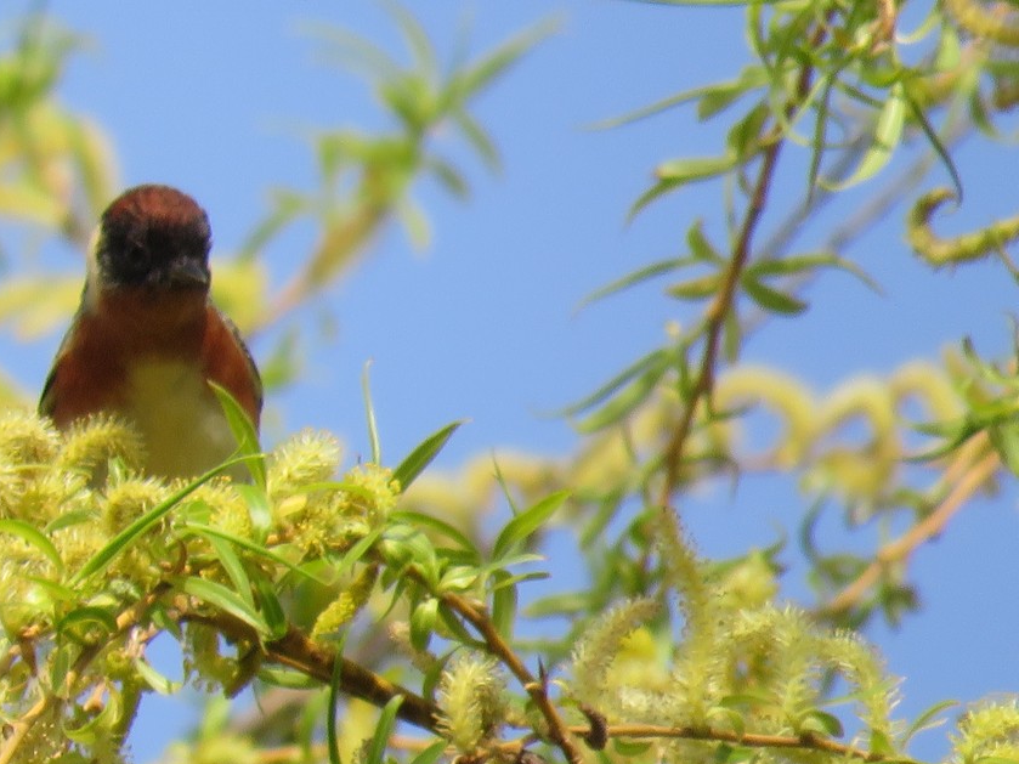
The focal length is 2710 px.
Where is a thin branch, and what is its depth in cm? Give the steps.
Pixel: (729, 282)
Opposite edges: (663, 504), (816, 32)
Apparent size = sqrt((816 - 663)^2 + (504 - 32)^2) = 496 px
Real size ≈ 10.8 cm
Distance from the camera = focal length * real size / apparent size = 2710 * 10.8 / 496 = 59.0 cm
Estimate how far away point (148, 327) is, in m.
0.78
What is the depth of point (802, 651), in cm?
46.9
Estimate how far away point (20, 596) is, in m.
0.45
